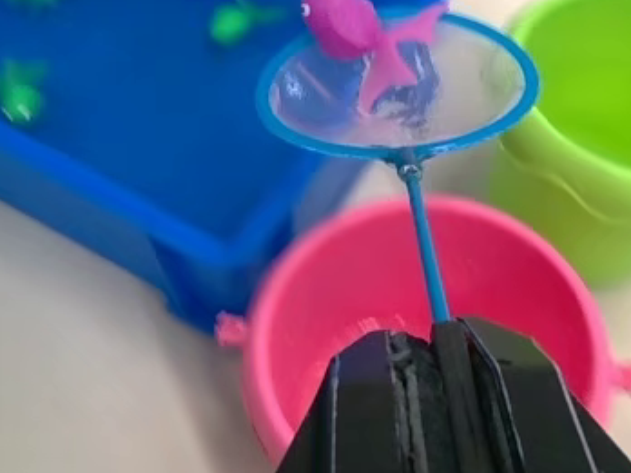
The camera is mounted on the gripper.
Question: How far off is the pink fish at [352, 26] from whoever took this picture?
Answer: The depth is 20.9 cm.

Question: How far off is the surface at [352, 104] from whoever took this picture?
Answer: The depth is 20.1 cm.

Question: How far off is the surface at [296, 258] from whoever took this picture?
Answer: The depth is 24.4 cm.

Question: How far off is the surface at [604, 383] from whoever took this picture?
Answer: The depth is 22.2 cm.

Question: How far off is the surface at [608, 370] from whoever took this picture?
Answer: The depth is 22.4 cm.

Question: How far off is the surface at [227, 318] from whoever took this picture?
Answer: The depth is 27.7 cm.

